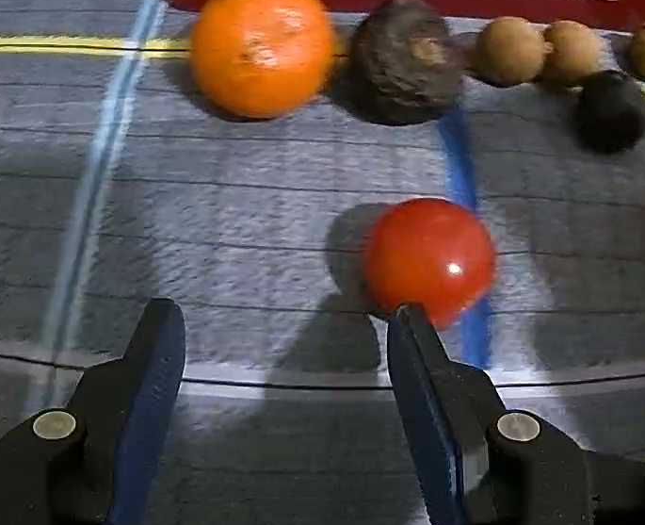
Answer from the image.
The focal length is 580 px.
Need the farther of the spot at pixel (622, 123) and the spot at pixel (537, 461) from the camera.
The spot at pixel (622, 123)
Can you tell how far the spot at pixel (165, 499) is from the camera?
Around 12.0 centimeters
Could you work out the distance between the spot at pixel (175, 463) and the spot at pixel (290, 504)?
Around 2.7 centimeters
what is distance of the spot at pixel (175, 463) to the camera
Around 12.4 centimeters
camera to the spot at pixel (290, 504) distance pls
Around 12.3 centimeters
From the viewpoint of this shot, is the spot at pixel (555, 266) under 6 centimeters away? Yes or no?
No
